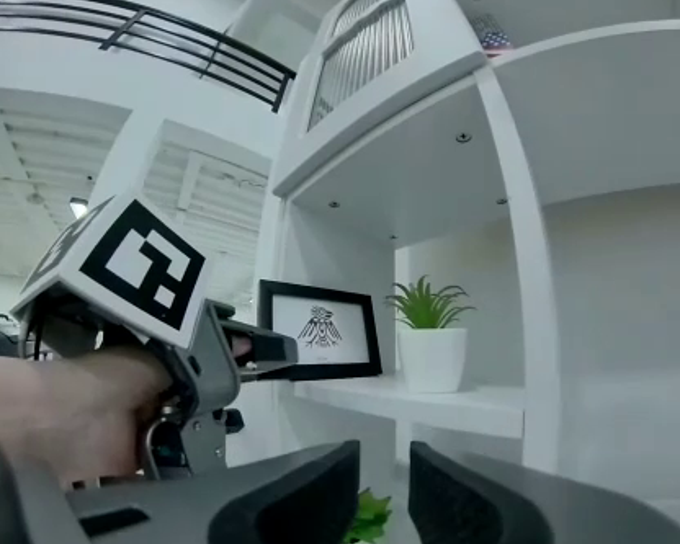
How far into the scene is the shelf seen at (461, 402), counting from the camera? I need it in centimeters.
11.7 centimeters
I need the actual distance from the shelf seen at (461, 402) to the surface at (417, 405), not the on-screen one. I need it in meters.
0.028 meters
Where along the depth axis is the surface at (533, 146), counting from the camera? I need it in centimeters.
20.8 centimeters
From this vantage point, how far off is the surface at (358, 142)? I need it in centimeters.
25.0 centimeters
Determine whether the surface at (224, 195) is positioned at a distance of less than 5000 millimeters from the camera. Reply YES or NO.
YES
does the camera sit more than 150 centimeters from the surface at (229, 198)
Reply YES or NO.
YES
